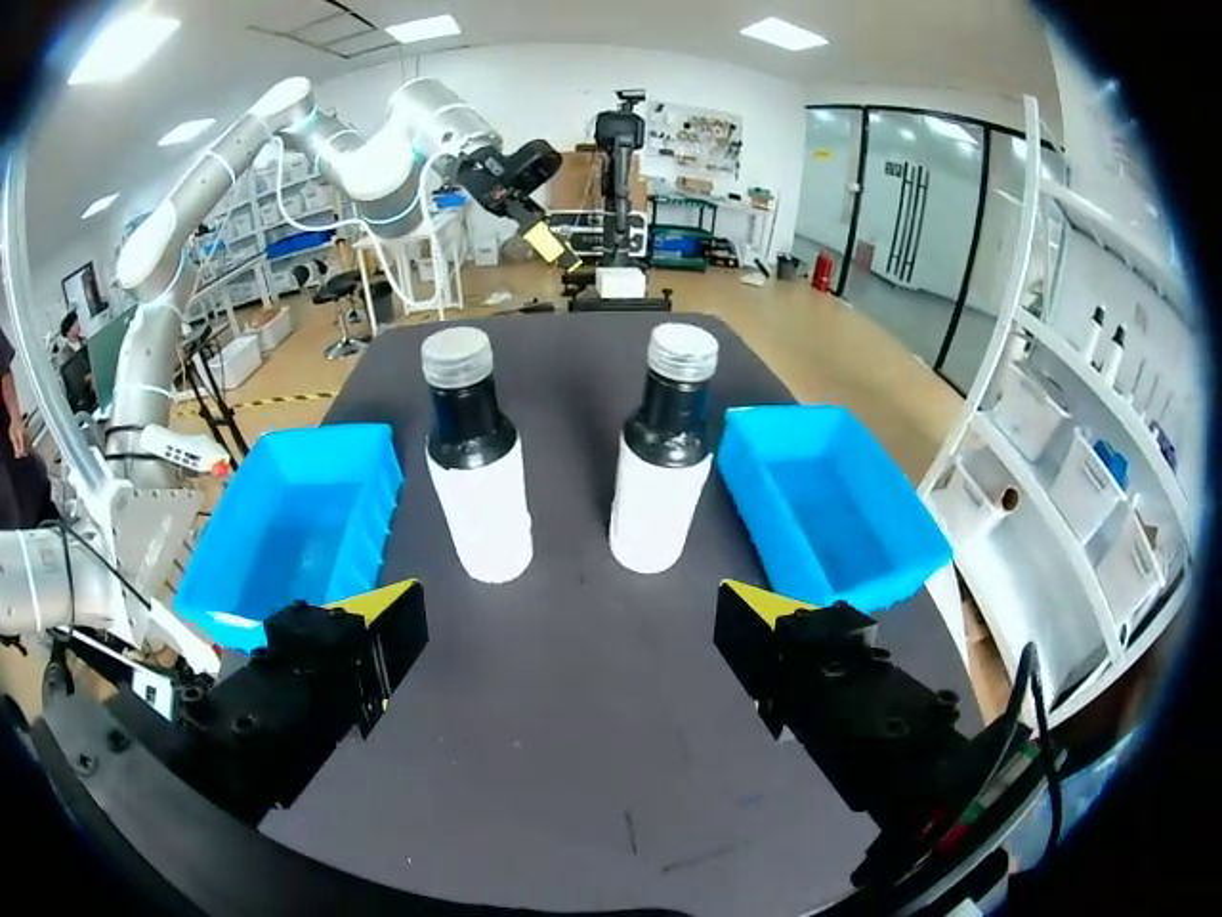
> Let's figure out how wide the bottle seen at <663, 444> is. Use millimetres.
59 mm.
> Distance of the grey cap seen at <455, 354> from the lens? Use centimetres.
20.0 cm.
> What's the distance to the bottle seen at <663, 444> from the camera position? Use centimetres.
25.0 cm.
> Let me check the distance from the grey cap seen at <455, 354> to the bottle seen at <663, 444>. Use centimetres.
13.5 cm.
